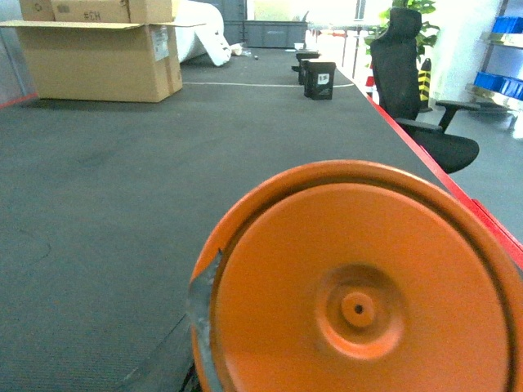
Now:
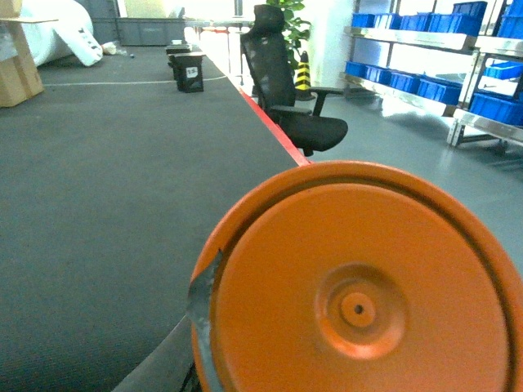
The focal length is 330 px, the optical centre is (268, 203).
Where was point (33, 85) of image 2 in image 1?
[175, 83]
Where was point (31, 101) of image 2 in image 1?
[172, 98]
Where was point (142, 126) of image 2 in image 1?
[273, 132]
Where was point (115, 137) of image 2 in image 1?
[248, 142]
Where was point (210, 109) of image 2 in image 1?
[341, 119]
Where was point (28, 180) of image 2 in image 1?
[173, 179]
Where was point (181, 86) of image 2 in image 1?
[308, 93]
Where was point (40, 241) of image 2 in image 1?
[188, 251]
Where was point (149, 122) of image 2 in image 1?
[279, 128]
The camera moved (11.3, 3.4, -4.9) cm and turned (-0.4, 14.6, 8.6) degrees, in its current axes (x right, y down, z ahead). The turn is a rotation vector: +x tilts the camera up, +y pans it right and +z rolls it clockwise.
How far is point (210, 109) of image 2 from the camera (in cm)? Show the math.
Same point in image 1: (341, 119)
Lens distortion: small
Without the rotation = (341, 119) rotated by (0.4, -14.6, -8.6) degrees = (243, 115)
Disparity in x = 243 − 210 = 33 px
Pixels from centre = 243 − 268 = -25 px
Depth = (focal length × move right − pixels from centre × move ahead) ÷ disparity = (330 × 11.3 − (-25) × (-4.9)) ÷ 33 = (3729 − 122.5) ÷ 33 = 3606.5 ÷ 33 = 109.3 cm
